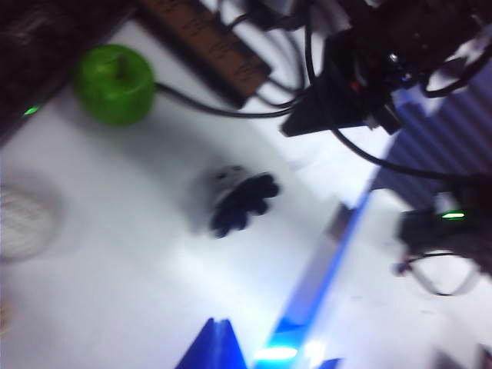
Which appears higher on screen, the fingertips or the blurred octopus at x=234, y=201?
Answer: the blurred octopus at x=234, y=201
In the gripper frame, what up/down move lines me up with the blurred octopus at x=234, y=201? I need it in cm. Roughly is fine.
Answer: down: 12
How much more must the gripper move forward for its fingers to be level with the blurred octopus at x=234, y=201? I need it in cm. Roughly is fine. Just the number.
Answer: 26
